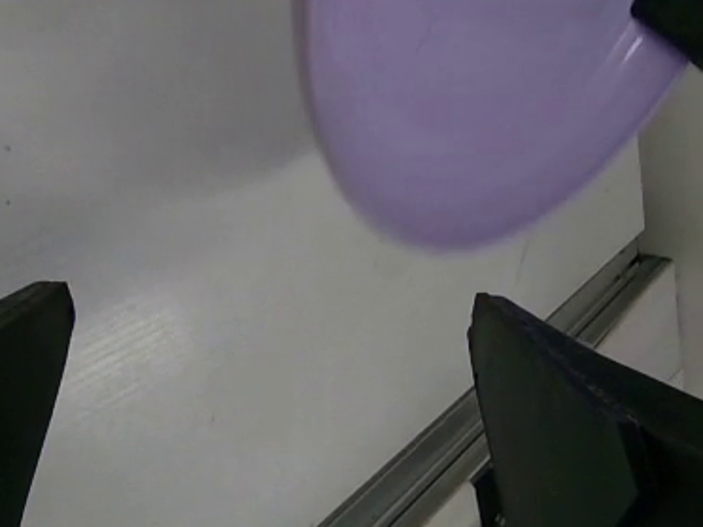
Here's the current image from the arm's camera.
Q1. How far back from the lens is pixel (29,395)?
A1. 12.7 cm.

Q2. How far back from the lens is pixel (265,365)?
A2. 42.0 cm.

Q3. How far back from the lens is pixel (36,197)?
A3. 30.9 cm.

